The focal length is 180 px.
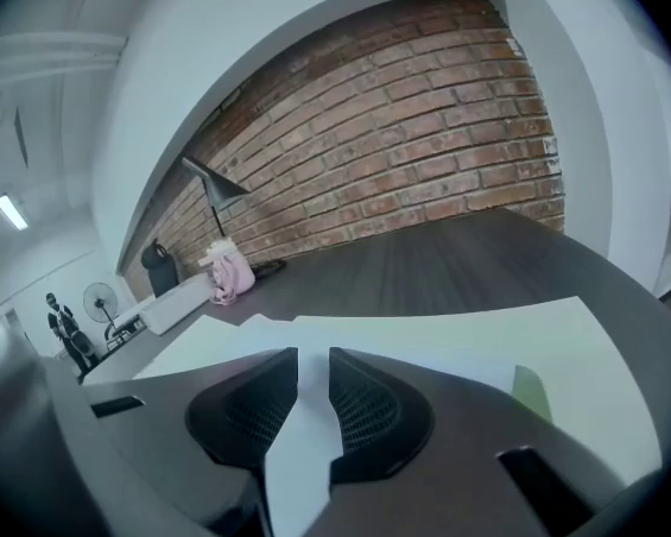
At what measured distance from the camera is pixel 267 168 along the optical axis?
1.816 ft

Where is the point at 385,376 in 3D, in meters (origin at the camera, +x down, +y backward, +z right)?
(0.049, -0.076, 0.024)

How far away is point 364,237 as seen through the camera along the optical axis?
57.1cm

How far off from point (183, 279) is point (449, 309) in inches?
63.03

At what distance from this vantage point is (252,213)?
657mm

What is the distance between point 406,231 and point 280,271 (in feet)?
1.318

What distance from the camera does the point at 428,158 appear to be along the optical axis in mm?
416

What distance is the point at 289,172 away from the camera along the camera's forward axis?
1.776ft

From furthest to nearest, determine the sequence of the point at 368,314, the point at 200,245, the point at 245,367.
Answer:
the point at 200,245 → the point at 368,314 → the point at 245,367

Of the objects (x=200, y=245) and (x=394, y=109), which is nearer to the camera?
(x=394, y=109)

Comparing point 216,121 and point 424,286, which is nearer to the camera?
point 424,286

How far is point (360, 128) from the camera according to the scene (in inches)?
16.84

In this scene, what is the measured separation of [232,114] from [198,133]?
22.4 centimetres

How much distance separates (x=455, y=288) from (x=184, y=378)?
283mm

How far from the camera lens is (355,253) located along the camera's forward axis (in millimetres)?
471

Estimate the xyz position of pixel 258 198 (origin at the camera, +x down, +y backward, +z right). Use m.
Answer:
(-0.267, -0.621, -0.294)

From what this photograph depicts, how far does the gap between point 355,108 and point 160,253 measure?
1.388 m

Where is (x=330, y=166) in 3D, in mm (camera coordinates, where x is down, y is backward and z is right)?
(-309, -500, -10)

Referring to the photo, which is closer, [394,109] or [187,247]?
[394,109]

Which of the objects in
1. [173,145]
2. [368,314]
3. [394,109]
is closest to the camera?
[368,314]

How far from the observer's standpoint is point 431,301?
0.727ft

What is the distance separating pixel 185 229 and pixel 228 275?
777 millimetres

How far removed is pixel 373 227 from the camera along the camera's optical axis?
1.799ft
